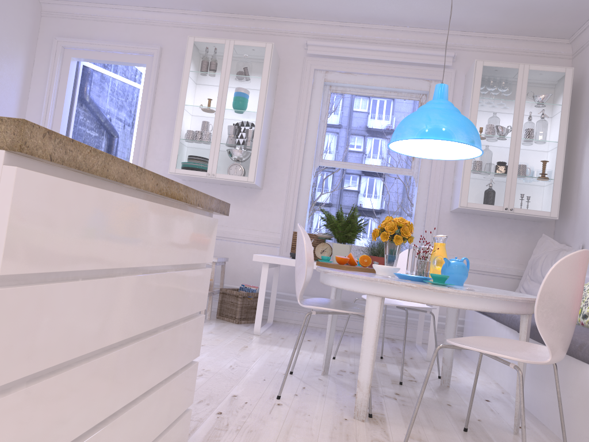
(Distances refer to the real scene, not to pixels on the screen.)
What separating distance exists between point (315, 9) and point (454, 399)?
360 centimetres

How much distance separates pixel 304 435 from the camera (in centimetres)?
197

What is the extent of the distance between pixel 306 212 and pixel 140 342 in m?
3.84

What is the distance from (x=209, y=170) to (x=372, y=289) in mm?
2752

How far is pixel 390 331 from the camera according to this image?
475cm

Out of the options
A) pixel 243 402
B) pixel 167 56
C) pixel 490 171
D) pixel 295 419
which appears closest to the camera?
pixel 295 419

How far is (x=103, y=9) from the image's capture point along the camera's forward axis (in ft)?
17.3

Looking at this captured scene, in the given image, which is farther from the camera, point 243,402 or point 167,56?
point 167,56

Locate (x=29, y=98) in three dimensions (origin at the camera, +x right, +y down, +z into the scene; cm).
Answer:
(-278, -128, 534)

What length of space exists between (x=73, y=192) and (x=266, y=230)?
13.6ft

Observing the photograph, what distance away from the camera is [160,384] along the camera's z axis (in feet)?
4.54

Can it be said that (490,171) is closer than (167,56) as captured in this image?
Yes

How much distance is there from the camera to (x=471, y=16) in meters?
4.50

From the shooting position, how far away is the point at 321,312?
2490 millimetres

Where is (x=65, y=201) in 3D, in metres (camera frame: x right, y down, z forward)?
(-0.36, -0.03, 0.81)

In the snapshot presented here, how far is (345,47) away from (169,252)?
407 centimetres

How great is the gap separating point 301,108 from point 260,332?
7.34ft

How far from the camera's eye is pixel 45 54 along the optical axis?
17.6 feet

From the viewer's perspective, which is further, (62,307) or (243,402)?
(243,402)

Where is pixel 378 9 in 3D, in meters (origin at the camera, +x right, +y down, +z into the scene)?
(0.76, -1.90, 4.59)

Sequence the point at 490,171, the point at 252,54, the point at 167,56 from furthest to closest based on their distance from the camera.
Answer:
the point at 167,56
the point at 252,54
the point at 490,171

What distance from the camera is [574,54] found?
4.70m

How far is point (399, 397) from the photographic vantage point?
2705mm
